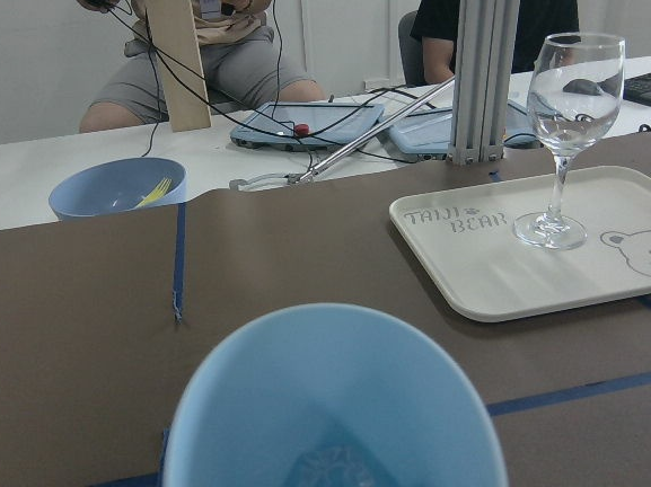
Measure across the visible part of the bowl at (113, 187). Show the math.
Actual size ≈ 19.6 cm
Opposite edges: (49, 197), (185, 175)
Apparent size = √((185 − 49)² + (197 − 175)²) = 138 px
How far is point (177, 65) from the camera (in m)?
1.161
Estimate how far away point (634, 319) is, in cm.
42.3
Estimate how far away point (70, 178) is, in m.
0.799
